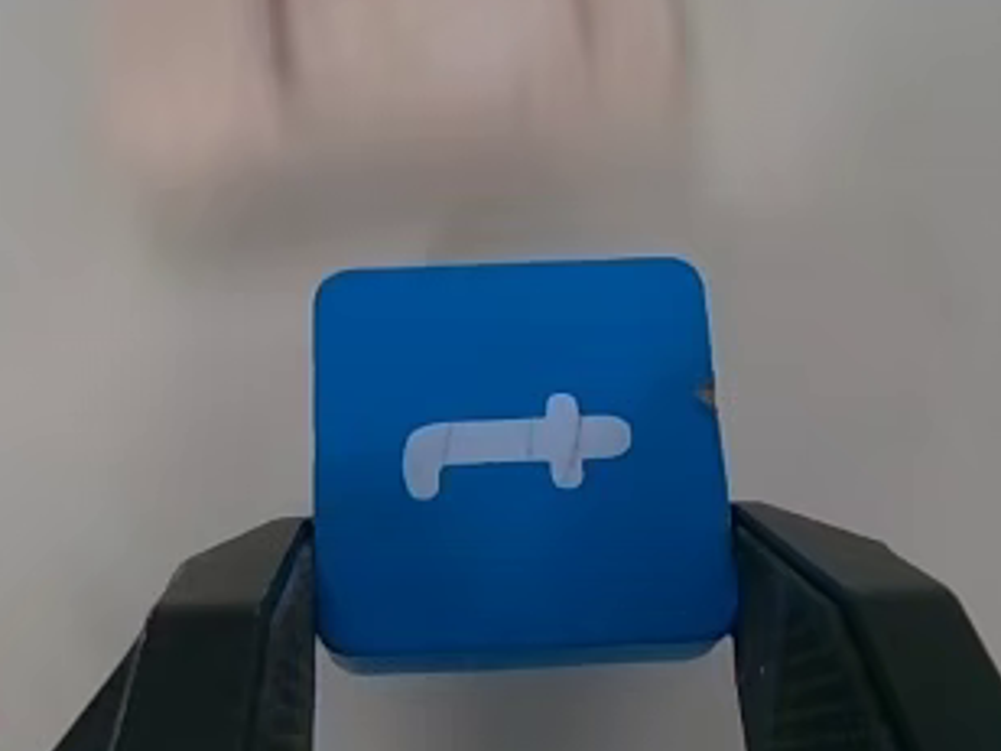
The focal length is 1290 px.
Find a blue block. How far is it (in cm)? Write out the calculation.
Position in the image: (518, 447)
Opposite edges: (316, 473), (718, 457)
Apparent size = sqrt((718 - 316)^2 + (473 - 457)^2) = 402 px
Physical size ≈ 3.0 cm
Distance from the camera = focal length * physical size / apparent size = 1290 * 3.0 / 402 = 9.6 cm
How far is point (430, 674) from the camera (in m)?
0.104
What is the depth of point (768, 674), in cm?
8.8
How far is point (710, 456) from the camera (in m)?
0.096
